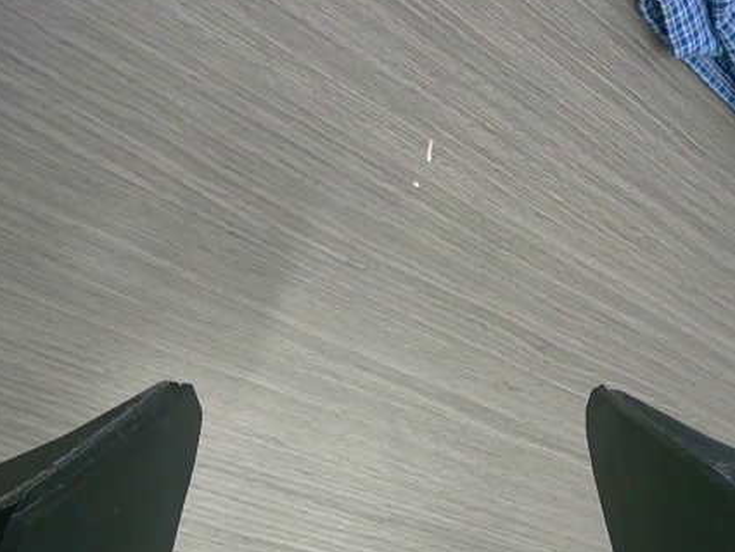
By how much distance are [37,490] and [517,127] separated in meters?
0.303

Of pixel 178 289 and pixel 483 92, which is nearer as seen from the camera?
pixel 178 289

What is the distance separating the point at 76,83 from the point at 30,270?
7.3cm

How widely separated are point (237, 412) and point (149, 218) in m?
0.090

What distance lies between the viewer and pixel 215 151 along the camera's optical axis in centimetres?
28.8

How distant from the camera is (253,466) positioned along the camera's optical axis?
301 millimetres

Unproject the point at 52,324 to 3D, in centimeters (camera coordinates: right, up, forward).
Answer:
(-12.1, -1.9, 26.7)

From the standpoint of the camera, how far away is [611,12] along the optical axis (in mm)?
365

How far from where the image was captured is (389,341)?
1.061 feet

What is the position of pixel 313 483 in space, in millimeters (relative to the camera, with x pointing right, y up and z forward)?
(-25, -96, 312)

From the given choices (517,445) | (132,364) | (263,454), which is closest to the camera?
(132,364)

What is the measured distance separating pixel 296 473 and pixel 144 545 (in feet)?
0.644

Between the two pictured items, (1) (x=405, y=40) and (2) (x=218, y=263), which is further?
(1) (x=405, y=40)

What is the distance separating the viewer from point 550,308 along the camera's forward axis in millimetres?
359

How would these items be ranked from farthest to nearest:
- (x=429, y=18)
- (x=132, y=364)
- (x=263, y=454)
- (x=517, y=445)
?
(x=517, y=445)
(x=429, y=18)
(x=263, y=454)
(x=132, y=364)

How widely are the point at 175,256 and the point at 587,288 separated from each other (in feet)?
0.712

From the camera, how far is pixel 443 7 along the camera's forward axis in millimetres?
326

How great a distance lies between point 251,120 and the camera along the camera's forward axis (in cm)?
29.4

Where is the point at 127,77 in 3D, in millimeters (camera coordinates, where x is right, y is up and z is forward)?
(-94, 77, 274)

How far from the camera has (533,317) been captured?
35.5 centimetres

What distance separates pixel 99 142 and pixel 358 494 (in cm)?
19.1

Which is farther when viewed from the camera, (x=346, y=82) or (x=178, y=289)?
(x=346, y=82)

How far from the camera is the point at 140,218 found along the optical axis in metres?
0.278
